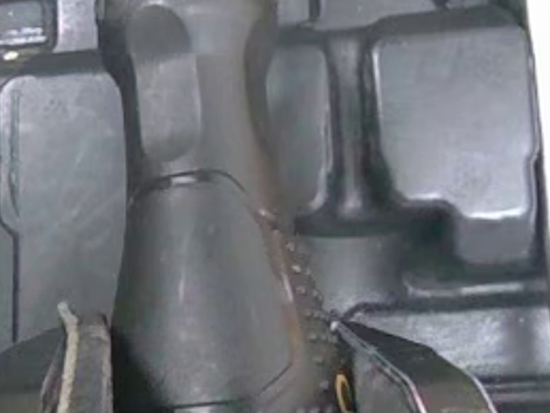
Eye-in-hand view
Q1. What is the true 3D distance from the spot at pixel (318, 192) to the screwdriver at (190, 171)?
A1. 0.044 metres

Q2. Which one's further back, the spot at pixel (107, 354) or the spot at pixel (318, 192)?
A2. the spot at pixel (318, 192)

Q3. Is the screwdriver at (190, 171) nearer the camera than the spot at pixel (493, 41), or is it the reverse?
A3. the screwdriver at (190, 171)

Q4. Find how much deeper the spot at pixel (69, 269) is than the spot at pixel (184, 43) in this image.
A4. 0.037 metres

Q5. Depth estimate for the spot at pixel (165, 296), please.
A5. 0.081 metres

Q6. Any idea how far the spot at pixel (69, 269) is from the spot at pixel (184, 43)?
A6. 0.050 metres

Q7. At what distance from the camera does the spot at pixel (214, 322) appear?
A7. 0.080 metres

